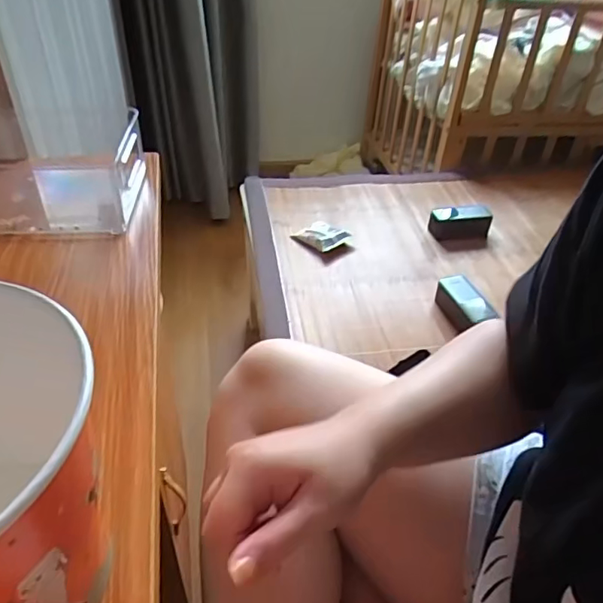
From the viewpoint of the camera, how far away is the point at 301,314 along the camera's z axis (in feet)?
3.19

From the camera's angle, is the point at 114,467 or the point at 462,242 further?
the point at 462,242

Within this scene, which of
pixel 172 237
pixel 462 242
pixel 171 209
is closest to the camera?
pixel 462 242

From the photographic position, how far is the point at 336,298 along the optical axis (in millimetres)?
1015

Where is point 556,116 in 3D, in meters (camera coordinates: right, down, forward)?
(0.693, -0.503, 1.486)

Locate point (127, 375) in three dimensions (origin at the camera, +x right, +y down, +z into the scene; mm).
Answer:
(-129, 55, 404)

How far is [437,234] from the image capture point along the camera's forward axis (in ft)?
3.91

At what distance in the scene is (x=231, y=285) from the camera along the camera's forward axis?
1.64 meters

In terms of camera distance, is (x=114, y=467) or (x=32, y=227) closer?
(x=114, y=467)

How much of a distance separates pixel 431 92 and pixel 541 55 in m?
0.29

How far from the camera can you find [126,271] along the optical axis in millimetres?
504

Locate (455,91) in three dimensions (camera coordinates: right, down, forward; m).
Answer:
(0.408, -0.558, 1.449)

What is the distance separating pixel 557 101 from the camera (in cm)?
146.0

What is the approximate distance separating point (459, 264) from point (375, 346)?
33.3cm

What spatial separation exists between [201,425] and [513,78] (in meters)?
1.20

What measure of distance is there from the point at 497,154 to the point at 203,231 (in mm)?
938

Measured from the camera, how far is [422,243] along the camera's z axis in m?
1.20

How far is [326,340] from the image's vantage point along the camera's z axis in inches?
36.54

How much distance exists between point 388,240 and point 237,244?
2.644ft

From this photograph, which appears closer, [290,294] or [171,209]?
[290,294]

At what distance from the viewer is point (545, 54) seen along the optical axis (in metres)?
1.41

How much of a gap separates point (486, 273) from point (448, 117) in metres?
0.54

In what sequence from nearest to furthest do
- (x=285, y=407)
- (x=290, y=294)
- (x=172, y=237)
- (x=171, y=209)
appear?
(x=285, y=407)
(x=290, y=294)
(x=172, y=237)
(x=171, y=209)
